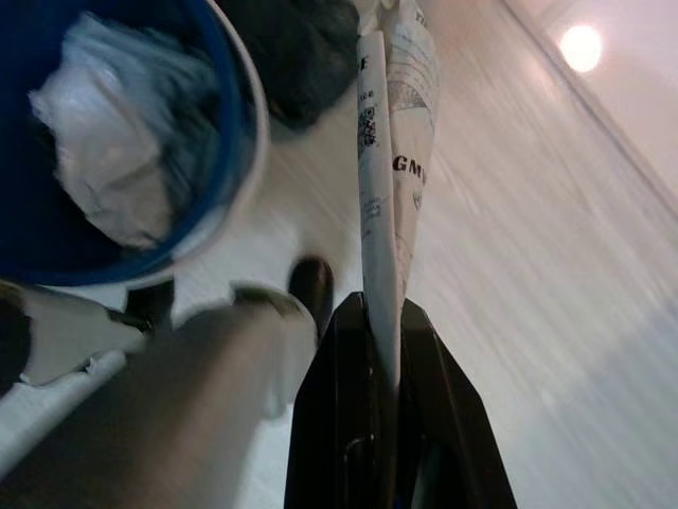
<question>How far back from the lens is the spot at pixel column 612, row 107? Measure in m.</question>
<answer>Close to 0.568 metres.</answer>
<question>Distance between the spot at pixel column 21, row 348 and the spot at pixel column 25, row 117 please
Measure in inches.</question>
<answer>11.3 inches or so.</answer>
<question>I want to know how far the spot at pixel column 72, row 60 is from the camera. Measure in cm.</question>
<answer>Close to 45.4 centimetres.</answer>
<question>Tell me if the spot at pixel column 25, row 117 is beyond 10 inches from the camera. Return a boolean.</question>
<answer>true</answer>
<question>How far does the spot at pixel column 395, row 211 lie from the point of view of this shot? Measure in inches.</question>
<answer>Approximately 3.8 inches.</answer>
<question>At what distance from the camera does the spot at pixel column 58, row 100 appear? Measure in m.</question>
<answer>I'd say 0.450 metres.</answer>
